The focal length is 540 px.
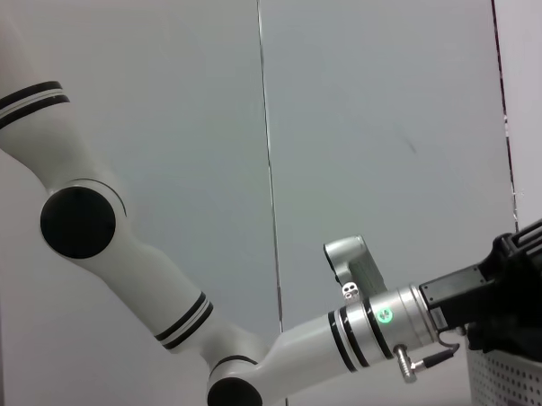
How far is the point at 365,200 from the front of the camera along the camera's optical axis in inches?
33.31

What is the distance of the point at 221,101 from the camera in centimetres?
82.3

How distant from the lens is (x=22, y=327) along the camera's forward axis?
2.546ft

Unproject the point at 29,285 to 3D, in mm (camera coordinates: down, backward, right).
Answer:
(117, -781, -344)

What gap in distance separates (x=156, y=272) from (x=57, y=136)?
0.151m

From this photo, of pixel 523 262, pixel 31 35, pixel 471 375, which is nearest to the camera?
pixel 523 262

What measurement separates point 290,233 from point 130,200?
9.45 inches

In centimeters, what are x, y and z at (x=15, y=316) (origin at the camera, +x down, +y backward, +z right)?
(16.1, -77.6, -36.0)

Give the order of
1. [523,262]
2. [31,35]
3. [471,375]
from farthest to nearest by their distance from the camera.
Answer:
[31,35] > [471,375] > [523,262]

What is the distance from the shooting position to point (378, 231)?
2.774ft

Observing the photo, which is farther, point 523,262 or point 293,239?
point 293,239

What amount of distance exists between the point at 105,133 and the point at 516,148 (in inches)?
25.24

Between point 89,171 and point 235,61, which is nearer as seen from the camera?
point 89,171

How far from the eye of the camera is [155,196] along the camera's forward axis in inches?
31.29

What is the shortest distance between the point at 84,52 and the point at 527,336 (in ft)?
2.220

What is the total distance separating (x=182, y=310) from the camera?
521 millimetres

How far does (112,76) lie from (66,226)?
1.269 ft

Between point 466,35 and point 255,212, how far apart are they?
45.2 centimetres

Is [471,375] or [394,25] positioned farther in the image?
[394,25]

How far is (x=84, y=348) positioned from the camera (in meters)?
0.786

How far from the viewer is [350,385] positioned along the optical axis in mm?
823

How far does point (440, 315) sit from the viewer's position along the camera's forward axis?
1.568ft

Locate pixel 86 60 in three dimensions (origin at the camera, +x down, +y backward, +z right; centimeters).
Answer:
(-20.7, -79.6, -26.7)
